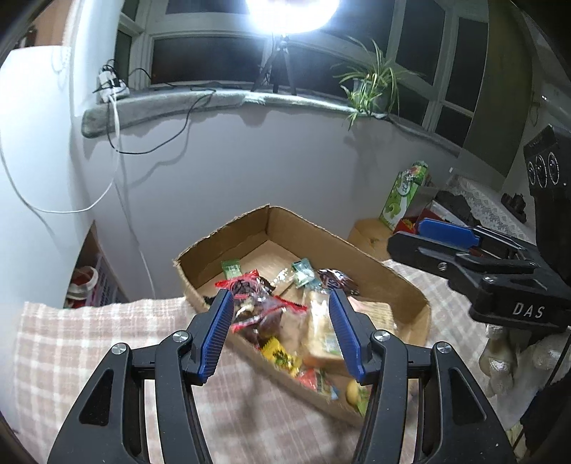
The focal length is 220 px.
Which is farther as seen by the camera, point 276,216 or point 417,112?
point 417,112

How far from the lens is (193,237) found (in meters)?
0.659

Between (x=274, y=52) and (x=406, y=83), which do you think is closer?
(x=274, y=52)

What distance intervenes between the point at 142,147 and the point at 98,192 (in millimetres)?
190

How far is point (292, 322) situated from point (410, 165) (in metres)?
0.868

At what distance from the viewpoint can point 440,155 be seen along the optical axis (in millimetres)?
803

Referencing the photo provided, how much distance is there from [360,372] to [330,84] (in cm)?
152.8

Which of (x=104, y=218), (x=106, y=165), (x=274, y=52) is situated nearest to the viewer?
(x=106, y=165)

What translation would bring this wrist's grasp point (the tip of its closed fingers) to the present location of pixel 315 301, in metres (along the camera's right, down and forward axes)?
(0.036, 0.031, 0.090)

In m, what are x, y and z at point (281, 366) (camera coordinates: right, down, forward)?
(0.000, 0.125, 0.188)

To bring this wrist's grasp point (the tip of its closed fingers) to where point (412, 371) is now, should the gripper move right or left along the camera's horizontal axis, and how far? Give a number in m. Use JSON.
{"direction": "right", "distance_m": 0.051}

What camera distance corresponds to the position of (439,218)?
654 millimetres

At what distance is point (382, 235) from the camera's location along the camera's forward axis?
855 millimetres

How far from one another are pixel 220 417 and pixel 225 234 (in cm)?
20.7

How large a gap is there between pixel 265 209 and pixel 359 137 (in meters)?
0.511

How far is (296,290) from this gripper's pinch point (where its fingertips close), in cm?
15.1

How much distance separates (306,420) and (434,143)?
1062 millimetres

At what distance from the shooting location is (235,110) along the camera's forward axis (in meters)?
0.465

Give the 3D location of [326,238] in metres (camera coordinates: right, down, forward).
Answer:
(0.059, 0.002, 0.284)

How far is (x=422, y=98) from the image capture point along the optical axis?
4.513 feet

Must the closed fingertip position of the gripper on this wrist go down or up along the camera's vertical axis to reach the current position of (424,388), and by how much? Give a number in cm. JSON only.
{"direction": "down", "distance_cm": 2.5}

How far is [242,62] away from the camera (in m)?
0.945

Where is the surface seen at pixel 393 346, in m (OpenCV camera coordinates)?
(0.042, 0.041, 0.067)

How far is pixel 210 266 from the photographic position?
0.261m

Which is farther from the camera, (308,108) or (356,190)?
(356,190)

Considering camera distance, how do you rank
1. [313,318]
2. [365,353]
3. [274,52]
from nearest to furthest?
1. [365,353]
2. [313,318]
3. [274,52]

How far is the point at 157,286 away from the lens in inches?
28.96
